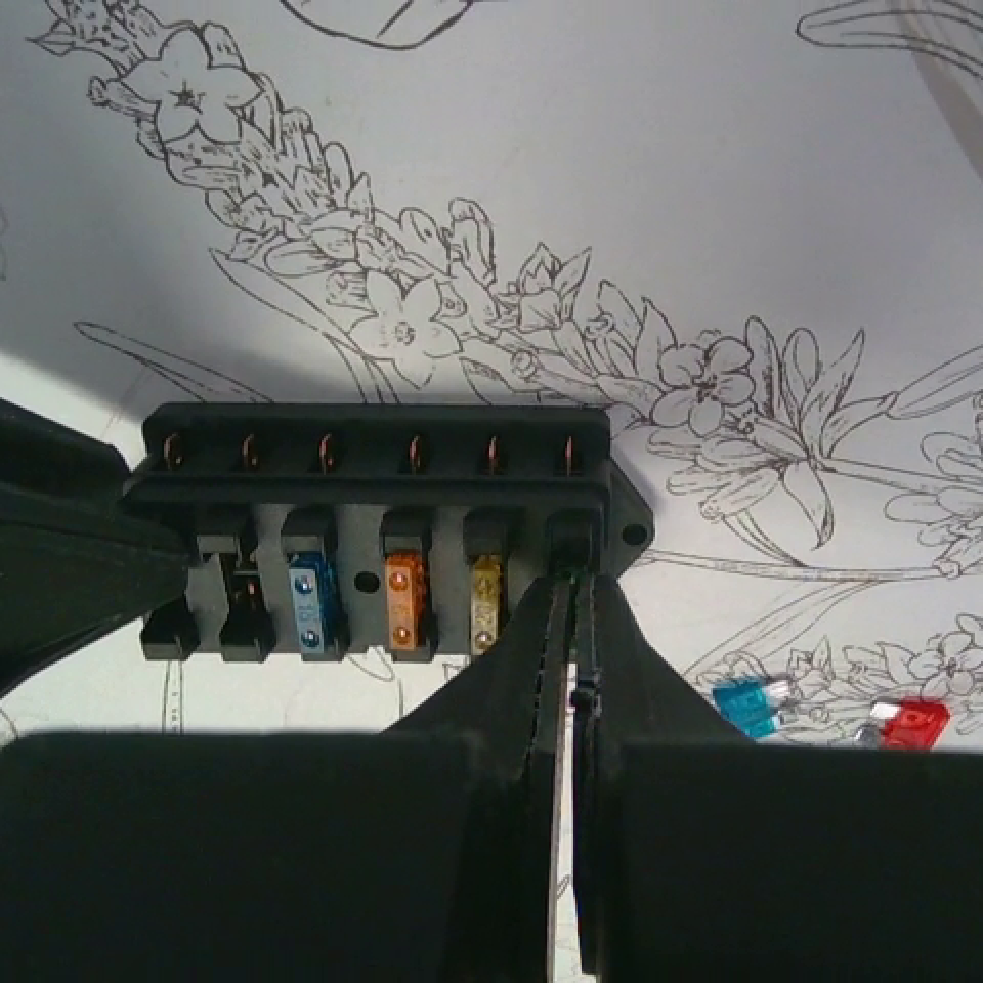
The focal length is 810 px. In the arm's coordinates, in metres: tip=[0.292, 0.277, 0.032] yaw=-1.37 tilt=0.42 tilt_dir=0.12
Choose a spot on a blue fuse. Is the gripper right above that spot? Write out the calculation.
Blue fuse: pixel (316, 603)
Spot straight below the gripper: (549, 562)
Gap right in the picture ~ -0.044 m
Gap up in the picture ~ -0.003 m
Picture right, in the arm's axes = (cos(yaw), sin(yaw)) = (cos(-1.37), sin(-1.37)) = (0.199, -0.980)
Picture up, in the arm's axes = (-sin(yaw), cos(yaw)) = (0.980, 0.199)
Move = gap right * picture right + gap up * picture up = -0.044 * (0.199, -0.980) + (-0.003) * (0.980, 0.199) = (-0.012, 0.043) m
New position = tip + move = (0.292, 0.277) + (-0.012, 0.043) = (0.280, 0.320) m
Distance to move = sqrt((-0.012)**2 + 0.043**2) = 0.045 m
Lined up (within 0.02 m)? 0.045 >= 0.02, so no
